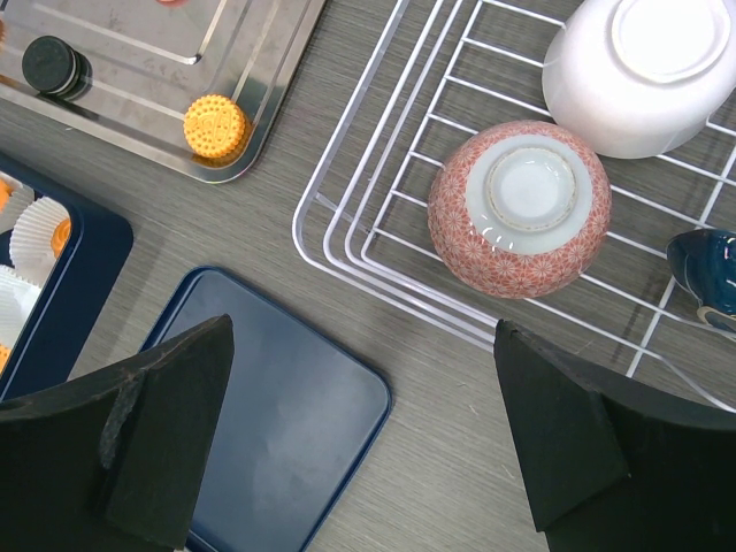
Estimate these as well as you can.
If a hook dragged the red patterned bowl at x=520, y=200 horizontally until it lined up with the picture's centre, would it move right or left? Left.
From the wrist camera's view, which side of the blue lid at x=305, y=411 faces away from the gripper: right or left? Left.
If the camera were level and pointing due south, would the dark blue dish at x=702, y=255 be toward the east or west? West.
